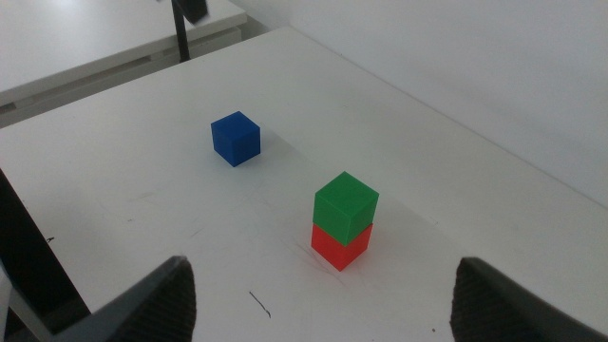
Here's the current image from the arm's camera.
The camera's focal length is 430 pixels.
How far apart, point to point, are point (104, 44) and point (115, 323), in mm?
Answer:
850 mm
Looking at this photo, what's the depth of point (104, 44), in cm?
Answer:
81.2 cm
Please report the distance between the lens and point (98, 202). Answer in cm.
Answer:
56.7 cm
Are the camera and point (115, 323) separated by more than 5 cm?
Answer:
Yes
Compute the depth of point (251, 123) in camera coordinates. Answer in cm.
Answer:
61.5 cm
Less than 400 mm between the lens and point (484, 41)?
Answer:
No
